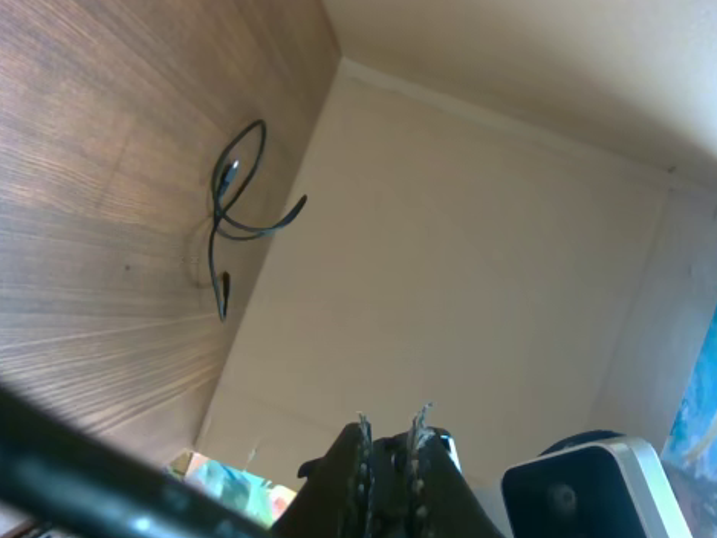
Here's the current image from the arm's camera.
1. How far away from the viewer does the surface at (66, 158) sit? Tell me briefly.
The camera is separated from the surface at (66, 158) by 16.2 inches.
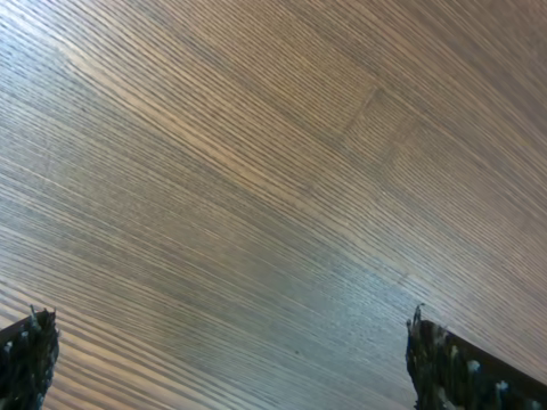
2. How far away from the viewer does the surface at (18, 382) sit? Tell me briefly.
The camera is separated from the surface at (18, 382) by 2.9 inches.
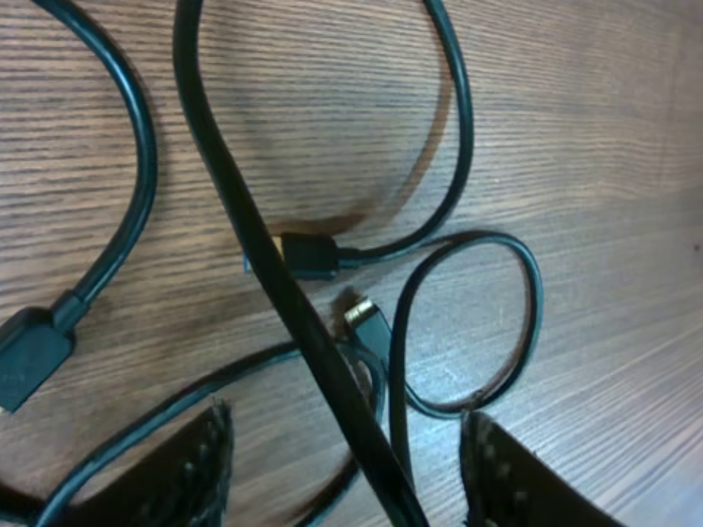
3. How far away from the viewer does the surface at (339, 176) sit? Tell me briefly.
The camera is separated from the surface at (339, 176) by 6.8 inches.
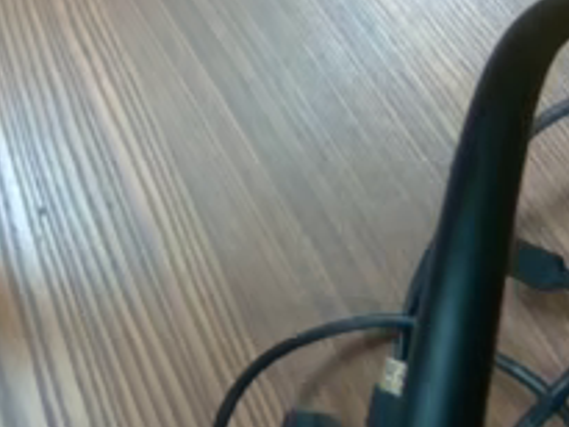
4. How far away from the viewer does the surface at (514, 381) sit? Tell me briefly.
The camera is separated from the surface at (514, 381) by 15.3 inches.
